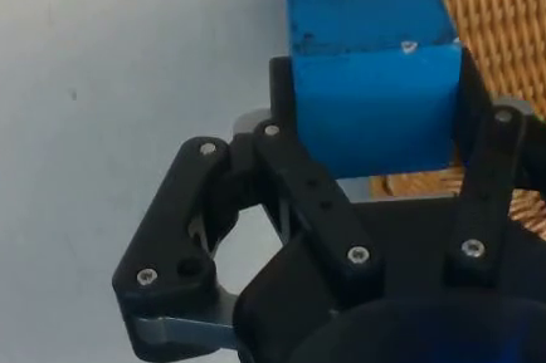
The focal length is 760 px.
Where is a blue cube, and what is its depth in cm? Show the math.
Pixel: (373, 68)
Edges: (294, 84), (461, 68)
Size in the image = √((461 - 294)² + (84 - 68)²) = 168 px
Actual size ≈ 4.2 cm
Distance from the camera = focal length × actual size / size in the image = 760 × 4.2 / 168 = 19.0 cm
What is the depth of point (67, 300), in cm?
47.4
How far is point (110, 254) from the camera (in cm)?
45.5
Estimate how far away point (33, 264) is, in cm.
45.3
